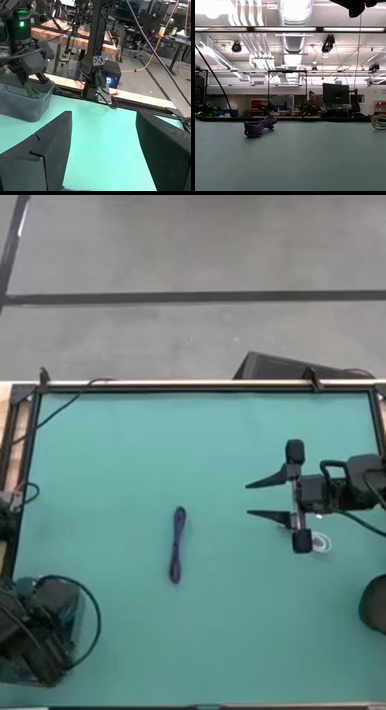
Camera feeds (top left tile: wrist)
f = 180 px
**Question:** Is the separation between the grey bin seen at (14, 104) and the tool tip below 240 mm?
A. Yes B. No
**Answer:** B. No

